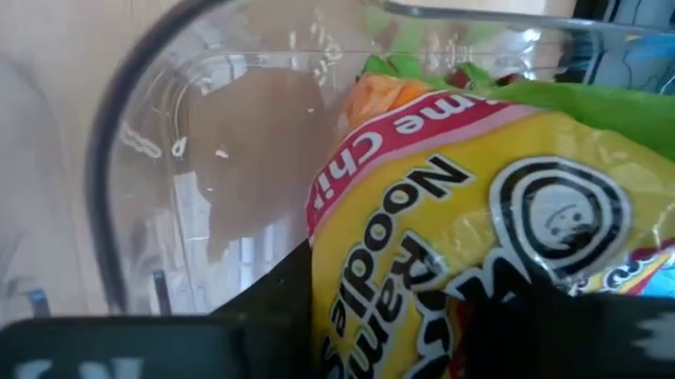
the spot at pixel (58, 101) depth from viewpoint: 112 mm
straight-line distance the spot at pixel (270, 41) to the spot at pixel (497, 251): 119 mm
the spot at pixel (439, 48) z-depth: 171 mm
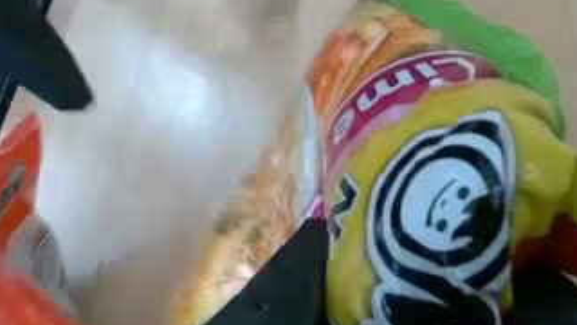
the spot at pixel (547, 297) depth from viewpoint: 71 mm
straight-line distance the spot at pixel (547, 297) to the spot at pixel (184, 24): 226 mm
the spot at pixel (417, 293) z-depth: 71 mm
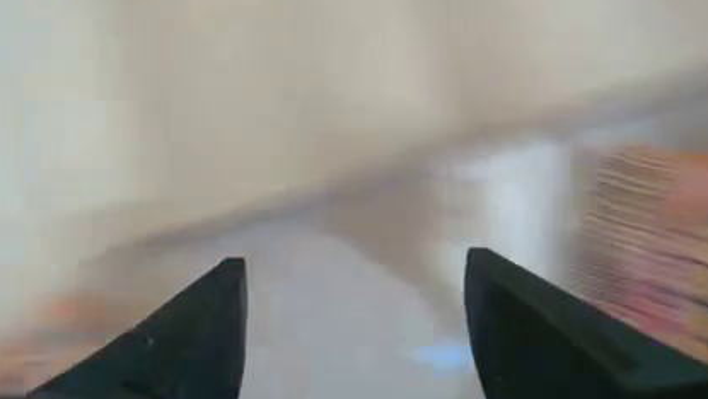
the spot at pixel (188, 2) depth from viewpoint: 240 mm
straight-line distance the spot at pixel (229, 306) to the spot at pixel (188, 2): 198 mm
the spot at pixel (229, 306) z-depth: 82 mm
